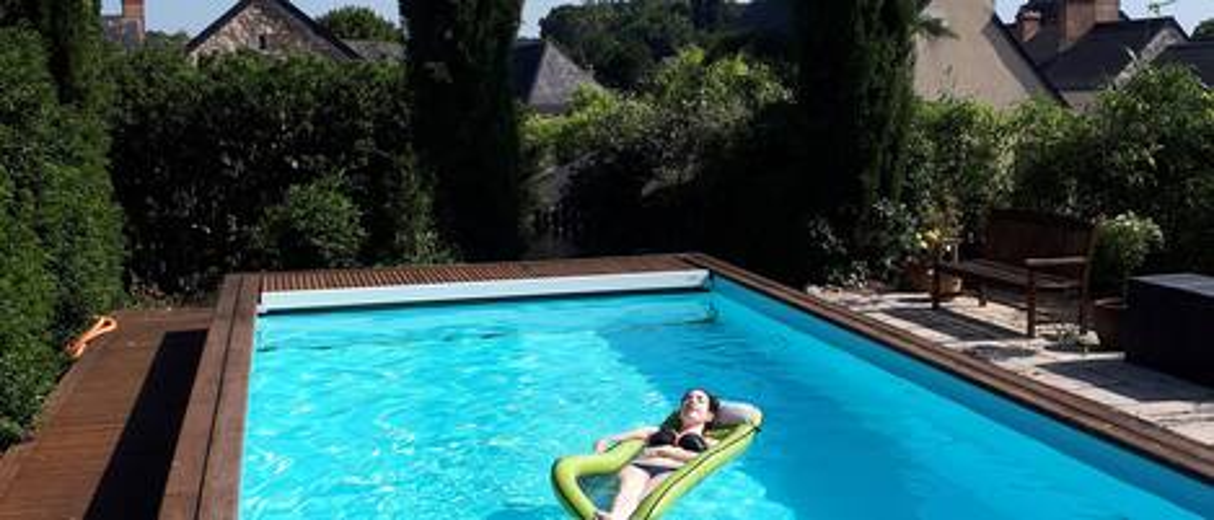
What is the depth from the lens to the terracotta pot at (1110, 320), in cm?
847.7
